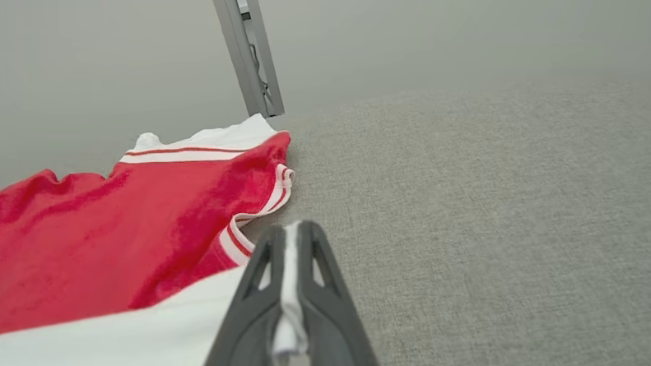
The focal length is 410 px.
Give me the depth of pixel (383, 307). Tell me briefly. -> 19.7 cm.
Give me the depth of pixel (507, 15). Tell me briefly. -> 68.0 cm.
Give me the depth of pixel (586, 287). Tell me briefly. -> 19.6 cm.
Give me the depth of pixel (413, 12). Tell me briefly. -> 67.1 cm.
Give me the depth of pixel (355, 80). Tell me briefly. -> 73.0 cm.
